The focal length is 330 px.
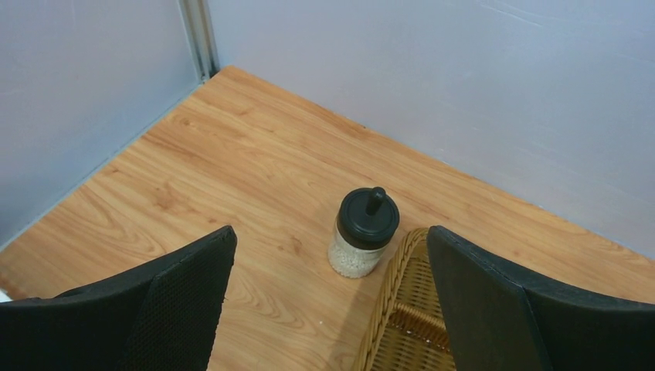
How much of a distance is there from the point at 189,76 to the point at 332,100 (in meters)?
0.265

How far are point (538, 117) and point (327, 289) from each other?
335 mm

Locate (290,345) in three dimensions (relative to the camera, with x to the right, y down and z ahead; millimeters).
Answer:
(-47, 170, 360)

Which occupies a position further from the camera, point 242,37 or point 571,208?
point 242,37

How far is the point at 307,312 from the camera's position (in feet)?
1.252

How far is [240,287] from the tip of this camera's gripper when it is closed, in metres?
0.279

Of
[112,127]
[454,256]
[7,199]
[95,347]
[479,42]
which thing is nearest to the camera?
[95,347]

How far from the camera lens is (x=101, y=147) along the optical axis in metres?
0.497

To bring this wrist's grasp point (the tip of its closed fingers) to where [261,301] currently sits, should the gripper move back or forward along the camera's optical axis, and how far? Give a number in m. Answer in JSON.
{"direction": "forward", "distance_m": 0.233}

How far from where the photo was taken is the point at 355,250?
347mm

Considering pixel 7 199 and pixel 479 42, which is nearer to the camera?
pixel 479 42

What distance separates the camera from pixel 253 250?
1.364 feet

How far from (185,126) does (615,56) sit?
1.778ft

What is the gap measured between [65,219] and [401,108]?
0.469m

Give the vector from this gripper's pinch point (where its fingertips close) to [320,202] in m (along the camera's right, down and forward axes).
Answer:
(-0.018, 0.000, 0.316)

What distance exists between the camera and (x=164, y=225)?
0.419 meters

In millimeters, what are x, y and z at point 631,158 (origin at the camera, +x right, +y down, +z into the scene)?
(355, -36, 393)

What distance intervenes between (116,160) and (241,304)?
27.6 centimetres

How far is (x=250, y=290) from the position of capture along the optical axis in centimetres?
38.8

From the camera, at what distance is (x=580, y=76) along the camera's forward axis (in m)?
0.357

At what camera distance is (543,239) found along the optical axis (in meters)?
0.474

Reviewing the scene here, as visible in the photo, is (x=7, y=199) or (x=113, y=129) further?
(x=113, y=129)

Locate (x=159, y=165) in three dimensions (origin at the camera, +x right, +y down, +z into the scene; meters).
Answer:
(-0.245, -0.033, 0.467)

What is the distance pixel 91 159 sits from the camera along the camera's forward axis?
48.9 cm

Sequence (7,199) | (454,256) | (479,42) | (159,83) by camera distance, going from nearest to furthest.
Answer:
(454,256), (479,42), (7,199), (159,83)

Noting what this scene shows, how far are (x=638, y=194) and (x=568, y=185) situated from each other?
0.073 meters

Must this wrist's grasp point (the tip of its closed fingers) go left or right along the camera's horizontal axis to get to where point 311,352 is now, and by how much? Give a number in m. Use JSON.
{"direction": "left", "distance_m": 0.023}
